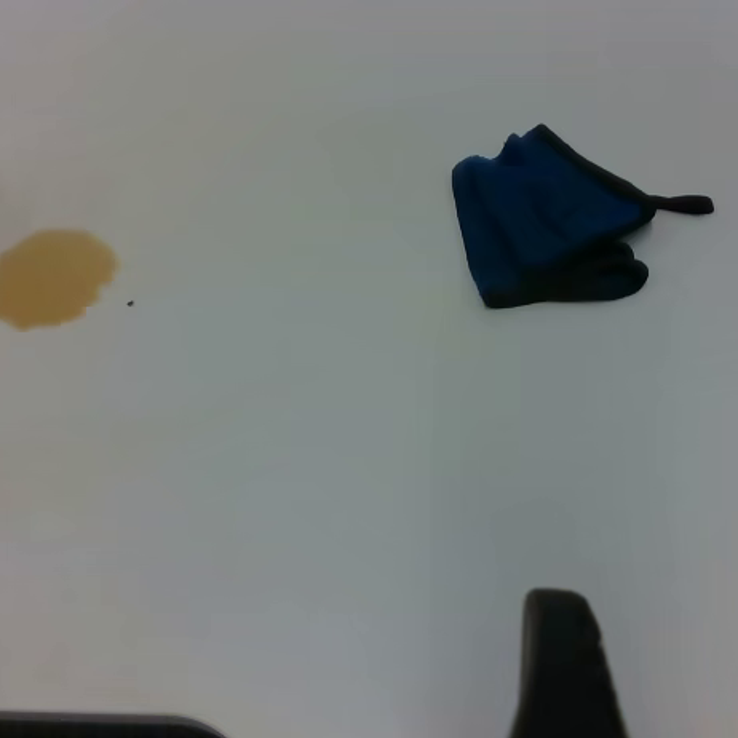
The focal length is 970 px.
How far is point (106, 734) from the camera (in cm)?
45.6
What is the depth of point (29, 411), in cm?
55.9
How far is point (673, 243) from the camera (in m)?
0.607
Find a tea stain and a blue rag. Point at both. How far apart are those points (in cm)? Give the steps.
Tea stain: pixel (47, 280), depth ~ 61.1 cm
Blue rag: pixel (543, 216), depth ~ 61.0 cm
Offset across the image ~ 31.3 cm
Depth offset = 61.1 - 61.0 = 0.1 cm
Distance = sqrt(offset across the image**2 + depth offset**2) = sqrt(31.3**2 + 0.1**2) = 31.3 cm
